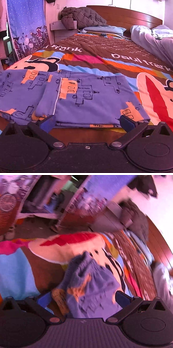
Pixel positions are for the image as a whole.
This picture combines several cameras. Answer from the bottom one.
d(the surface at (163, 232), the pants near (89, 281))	203.2 cm
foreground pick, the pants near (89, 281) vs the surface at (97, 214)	the pants near (89, 281)
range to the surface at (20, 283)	9.2 cm
